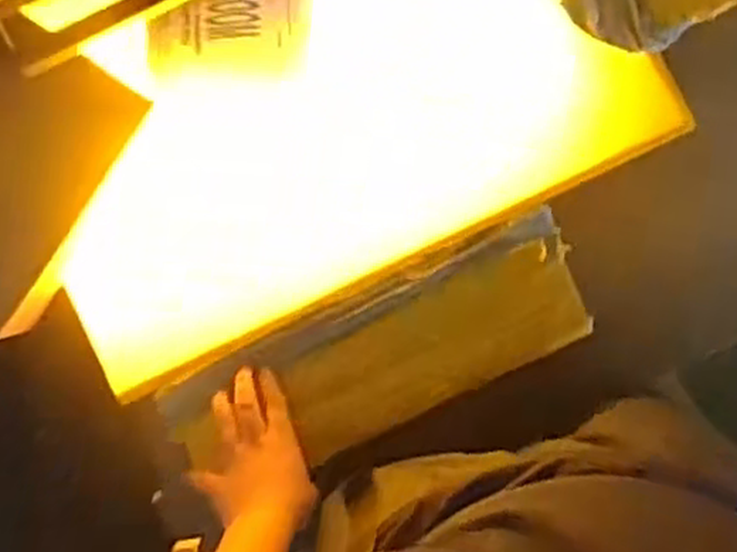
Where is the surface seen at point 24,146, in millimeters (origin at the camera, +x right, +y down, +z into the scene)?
(-298, -114, 813)

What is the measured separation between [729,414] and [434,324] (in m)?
0.392

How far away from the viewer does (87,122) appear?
826 millimetres

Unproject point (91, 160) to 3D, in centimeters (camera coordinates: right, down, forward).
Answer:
(-24.9, -10.5, 83.9)

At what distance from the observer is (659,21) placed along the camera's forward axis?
0.873 meters

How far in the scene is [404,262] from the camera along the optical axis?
890mm

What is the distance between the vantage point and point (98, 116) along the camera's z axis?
2.713ft

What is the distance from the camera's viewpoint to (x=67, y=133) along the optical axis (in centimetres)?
82.4

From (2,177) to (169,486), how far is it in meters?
0.326

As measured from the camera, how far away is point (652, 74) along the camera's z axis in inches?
34.27

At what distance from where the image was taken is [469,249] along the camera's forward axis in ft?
2.883

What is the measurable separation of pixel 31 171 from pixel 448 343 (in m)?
0.405

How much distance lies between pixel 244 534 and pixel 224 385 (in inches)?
7.14

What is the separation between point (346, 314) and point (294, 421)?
0.359ft

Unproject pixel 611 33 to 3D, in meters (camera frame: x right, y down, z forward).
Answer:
(0.239, -0.239, 0.881)

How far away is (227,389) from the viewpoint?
2.903 ft

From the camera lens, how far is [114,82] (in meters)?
0.820

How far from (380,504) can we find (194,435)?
26.4 centimetres
